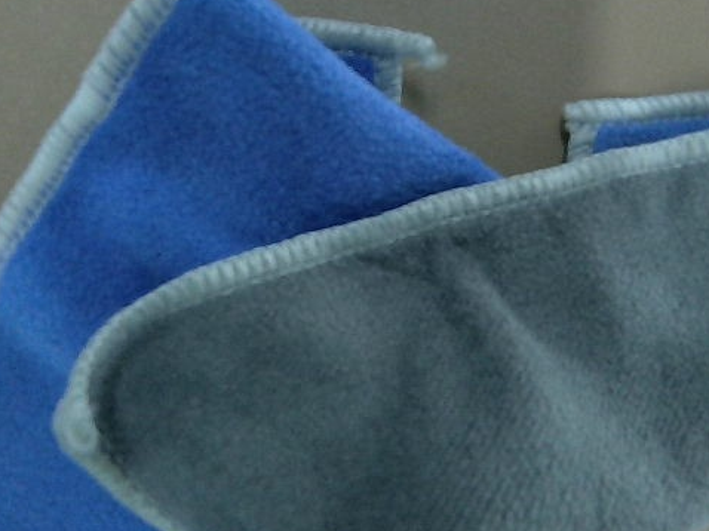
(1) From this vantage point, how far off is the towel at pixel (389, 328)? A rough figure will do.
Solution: 145 mm
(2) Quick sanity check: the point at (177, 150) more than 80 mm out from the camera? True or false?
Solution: true
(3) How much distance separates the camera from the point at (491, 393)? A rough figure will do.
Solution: 141 mm
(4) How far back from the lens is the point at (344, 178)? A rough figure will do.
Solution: 143 mm
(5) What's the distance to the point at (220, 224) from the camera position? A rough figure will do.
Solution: 147 mm
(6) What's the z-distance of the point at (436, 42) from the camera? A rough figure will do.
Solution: 152 mm
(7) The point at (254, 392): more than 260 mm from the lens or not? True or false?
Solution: false
